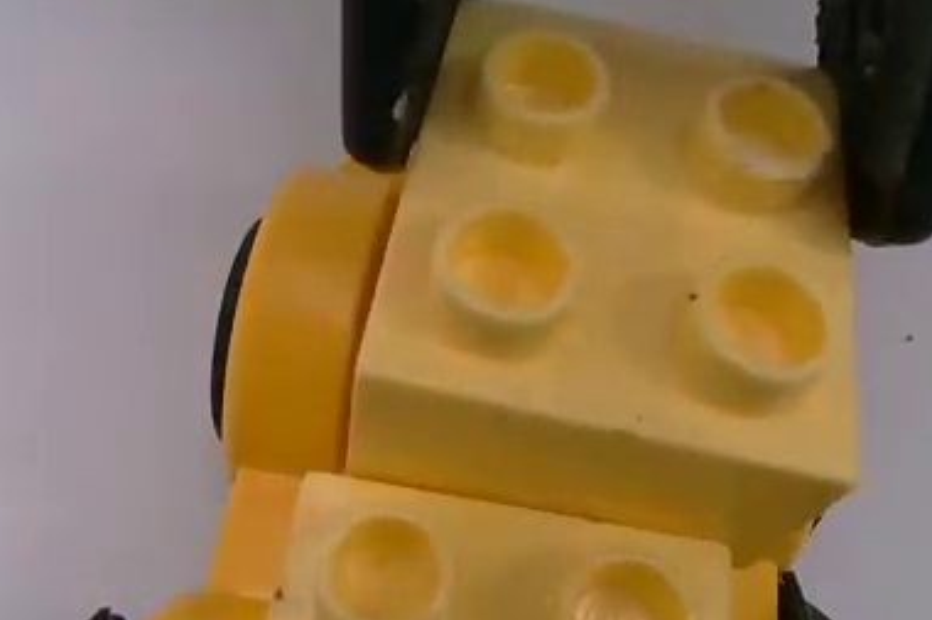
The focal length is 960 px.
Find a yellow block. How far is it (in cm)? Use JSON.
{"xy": [611, 329], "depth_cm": 6.3}
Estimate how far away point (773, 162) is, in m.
0.07
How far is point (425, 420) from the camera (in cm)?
6.3
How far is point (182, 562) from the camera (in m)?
0.11
